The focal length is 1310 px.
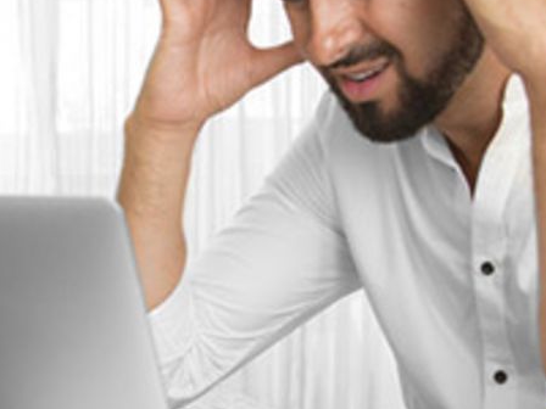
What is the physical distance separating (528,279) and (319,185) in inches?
13.4

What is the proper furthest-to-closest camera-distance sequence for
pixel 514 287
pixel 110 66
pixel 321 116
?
1. pixel 110 66
2. pixel 321 116
3. pixel 514 287

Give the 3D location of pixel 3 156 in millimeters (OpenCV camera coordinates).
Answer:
(-616, -110, 2967)

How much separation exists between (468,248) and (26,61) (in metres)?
1.79

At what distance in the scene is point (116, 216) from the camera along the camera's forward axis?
2.34 ft

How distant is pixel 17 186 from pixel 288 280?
1.59 metres

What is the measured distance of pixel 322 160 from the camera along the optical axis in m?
1.53

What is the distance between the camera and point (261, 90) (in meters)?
3.23

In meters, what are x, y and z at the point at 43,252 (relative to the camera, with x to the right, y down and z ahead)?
(-0.13, 0.03, 0.75)

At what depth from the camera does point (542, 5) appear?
107 cm

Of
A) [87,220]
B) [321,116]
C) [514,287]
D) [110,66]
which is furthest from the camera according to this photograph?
[110,66]

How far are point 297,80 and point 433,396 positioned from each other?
76.3 inches

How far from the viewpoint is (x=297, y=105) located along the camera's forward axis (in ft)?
10.8

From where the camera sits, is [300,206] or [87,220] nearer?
[87,220]

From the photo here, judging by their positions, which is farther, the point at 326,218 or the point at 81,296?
the point at 326,218

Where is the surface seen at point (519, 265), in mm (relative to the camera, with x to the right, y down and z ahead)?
(238, 59, 1288)

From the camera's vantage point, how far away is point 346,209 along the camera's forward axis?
1493mm

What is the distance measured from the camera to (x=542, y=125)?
104 cm

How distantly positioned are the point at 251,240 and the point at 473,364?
1.03 ft

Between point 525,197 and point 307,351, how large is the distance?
2055 mm

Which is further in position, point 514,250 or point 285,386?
point 285,386

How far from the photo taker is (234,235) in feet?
5.10

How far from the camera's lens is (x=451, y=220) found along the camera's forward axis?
55.3 inches
